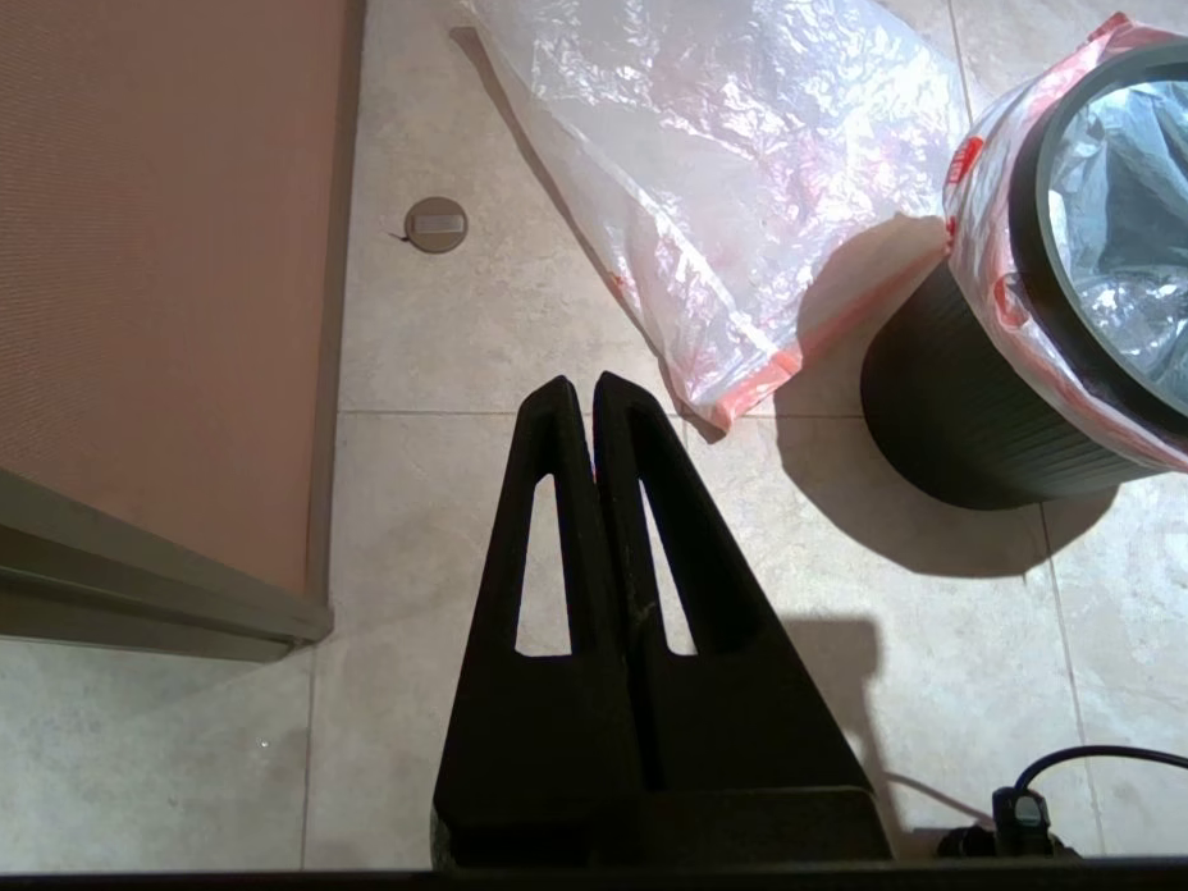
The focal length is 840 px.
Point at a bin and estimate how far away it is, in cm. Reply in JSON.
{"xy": [953, 412], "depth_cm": 62.1}
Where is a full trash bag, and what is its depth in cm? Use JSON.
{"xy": [1164, 291], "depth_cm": 59.5}
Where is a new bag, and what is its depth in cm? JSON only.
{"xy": [730, 160], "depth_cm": 77.8}
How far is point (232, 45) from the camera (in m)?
0.43
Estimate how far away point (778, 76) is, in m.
0.79
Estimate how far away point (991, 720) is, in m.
0.67
